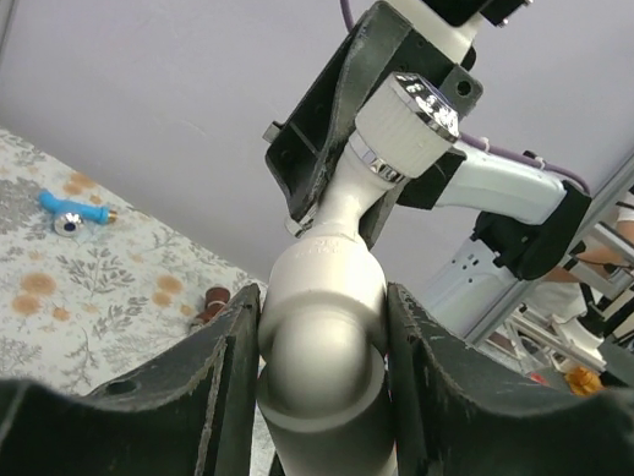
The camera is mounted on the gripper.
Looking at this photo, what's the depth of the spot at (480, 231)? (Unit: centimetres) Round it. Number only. 58
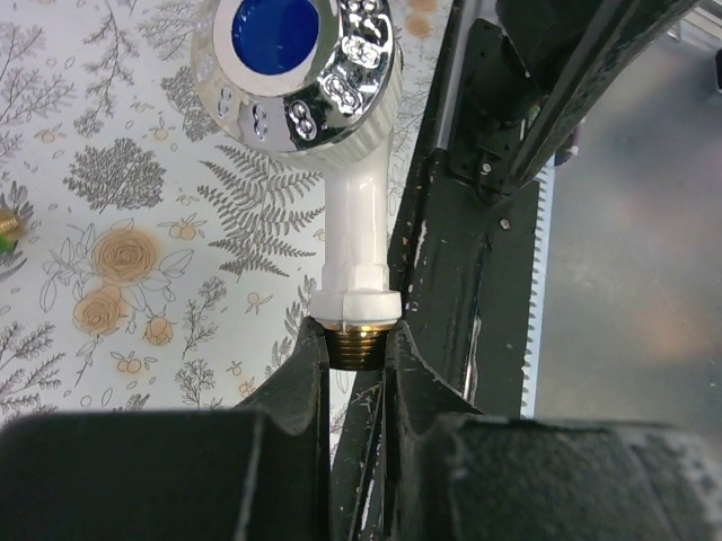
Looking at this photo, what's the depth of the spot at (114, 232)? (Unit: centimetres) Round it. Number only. 30
